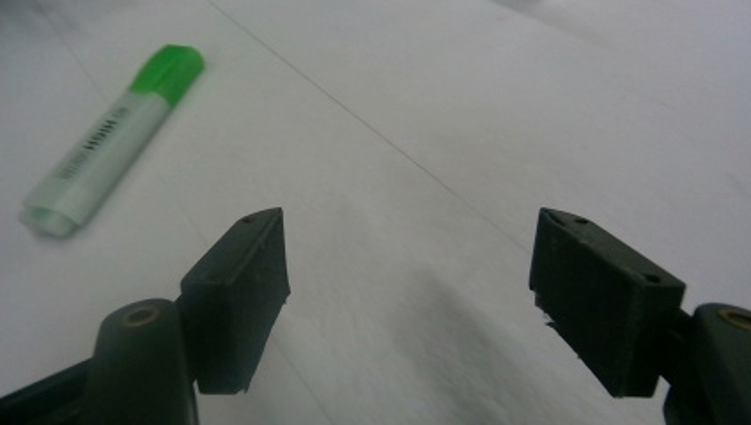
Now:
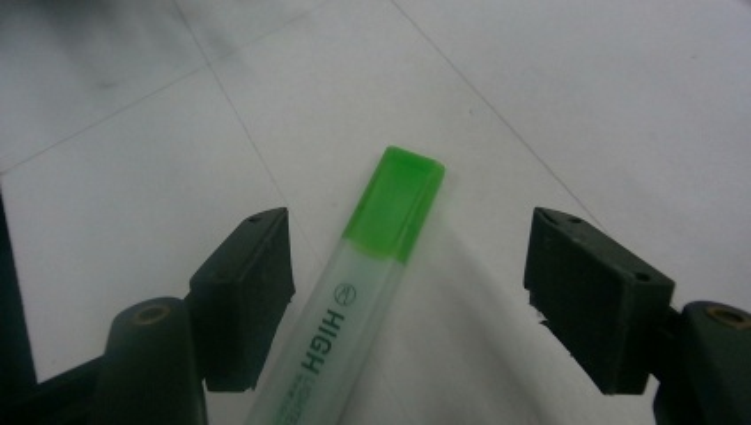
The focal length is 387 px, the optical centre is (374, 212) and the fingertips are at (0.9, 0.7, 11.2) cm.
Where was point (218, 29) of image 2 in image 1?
[68, 14]
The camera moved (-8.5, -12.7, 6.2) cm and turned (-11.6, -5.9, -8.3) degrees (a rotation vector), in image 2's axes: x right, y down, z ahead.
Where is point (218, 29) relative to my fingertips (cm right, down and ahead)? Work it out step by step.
Same point in image 1: (68, 14)
Lens distortion: small
Corrected for the turn = (68, 14) rotated by (11.6, 5.9, 8.3) degrees = (129, -122)
Disparity in y = -122 - 29 = -151 px
Pixels from centre = -122 - 212 = -334 px
Depth = (focal length * move down - pixels from centre * move ahead) / disparity = (387 * (-12.7) - (-334) * 6.2) / (-151) = (-4914.9 - (-2070.8)) / (-151) = -2844.1 / (-151) = 18.8 cm
Right of the camera: about -7.7 cm
Down from the camera: about -9.0 cm
Offset = (right, down, depth) - fingertips = (-7.7, -9.0, 18.8) - (0.9, 0.7, 11.2) = (-8.6, -9.7, 7.6) cm
Would closing now pinch that exact spot? no
